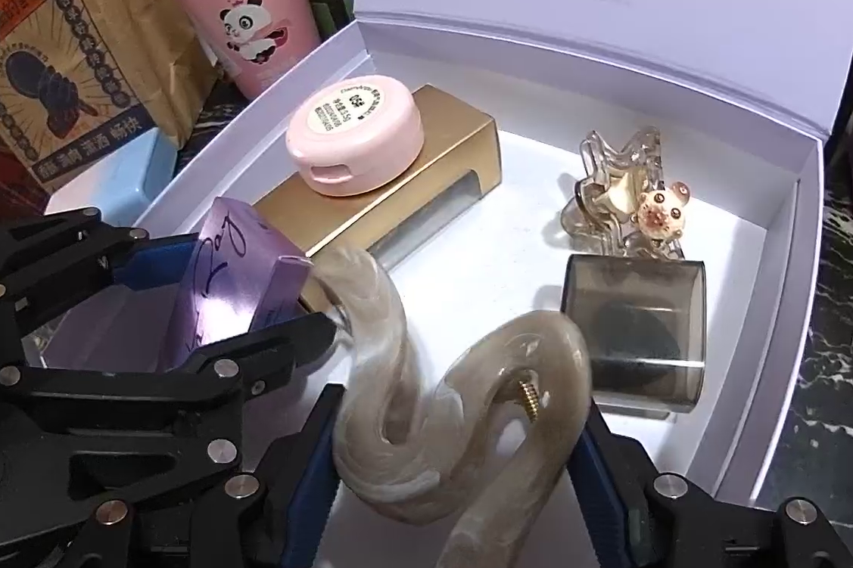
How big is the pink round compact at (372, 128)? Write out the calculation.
Physical size: about 4.6 cm
Edge pixels: (295, 163), (417, 108)
Size in the image = sqrt((417 - 295)^2 + (163 - 108)^2) = 134 px
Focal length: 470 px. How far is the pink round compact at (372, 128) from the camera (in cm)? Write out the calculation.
Depth = focal length * physical size / size in the image = 470 * 4.6 / 134 = 16.1 cm
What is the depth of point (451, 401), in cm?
10.1
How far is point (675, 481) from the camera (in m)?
0.075
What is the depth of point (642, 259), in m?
0.135
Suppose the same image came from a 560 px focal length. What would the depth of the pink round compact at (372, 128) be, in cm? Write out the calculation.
Depth = focal length * physical size / size in the image = 560 * 4.6 / 134 = 19.2 cm
